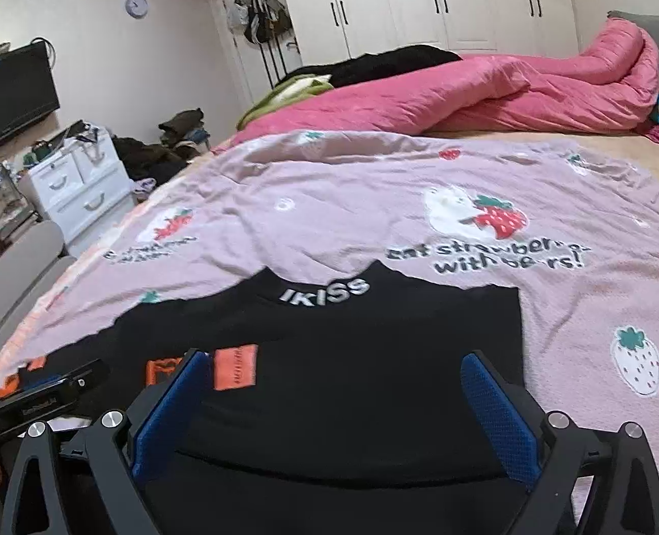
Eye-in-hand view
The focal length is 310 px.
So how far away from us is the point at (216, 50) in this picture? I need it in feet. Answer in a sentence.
Its depth is about 8.3 ft.
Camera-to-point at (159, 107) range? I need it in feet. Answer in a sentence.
The camera is 6.5 ft from the point at (159, 107).
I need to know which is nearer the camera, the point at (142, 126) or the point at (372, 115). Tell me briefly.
Looks like the point at (372, 115).
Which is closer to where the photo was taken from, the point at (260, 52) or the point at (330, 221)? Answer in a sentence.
The point at (330, 221) is the nearer one.
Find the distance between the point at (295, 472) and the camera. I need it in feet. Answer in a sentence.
It's 0.6 ft away.
